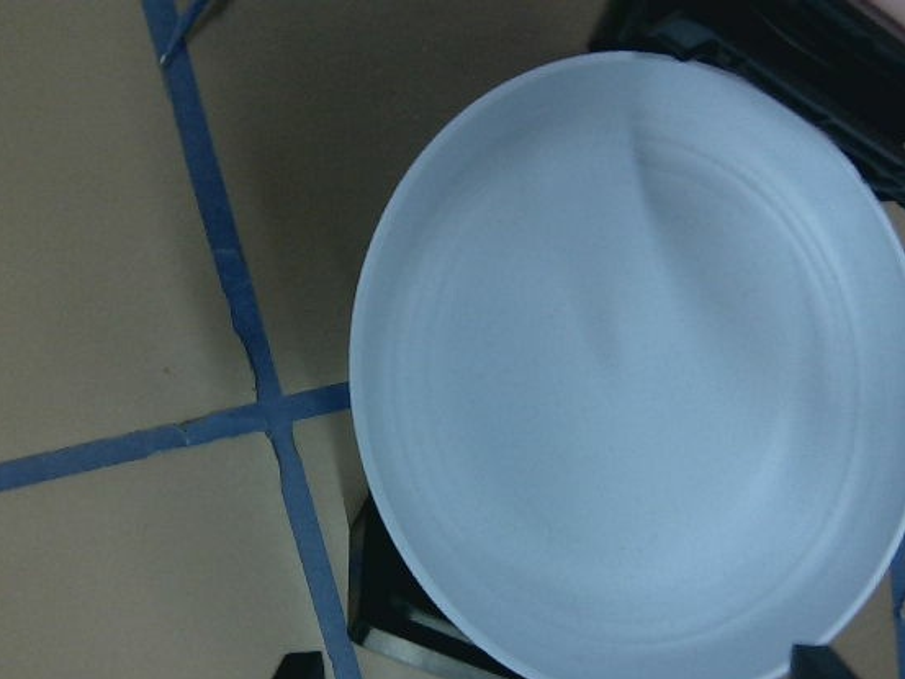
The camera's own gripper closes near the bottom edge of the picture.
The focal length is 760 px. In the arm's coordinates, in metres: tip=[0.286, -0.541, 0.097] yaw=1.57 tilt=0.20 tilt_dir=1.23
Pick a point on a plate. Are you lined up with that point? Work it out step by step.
Plate: pixel (642, 368)
Spot straight below the gripper: (477, 521)
Error right in the picture ≈ 0.061 m
Error up in the picture ≈ 0.047 m
Picture right, in the arm's axes = (cos(yaw), sin(yaw)) = (cos(1.57), sin(1.57)) = (0.001, 1.000)
Picture up, in the arm's axes = (-sin(yaw), cos(yaw)) = (-1.000, 0.001)
Move = error right · picture right + error up · picture up = 0.061 · (0.001, 1.000) + 0.047 · (-1.000, 0.001) = (-0.047, 0.061) m
Goal = tip + move = (0.286, -0.541) + (-0.047, 0.061) = (0.239, -0.480) m
Length of the move = √((-0.047)² + 0.061²) = 0.077 m
Lined up (within 0.02 m)? 0.077 ≥ 0.02, so no
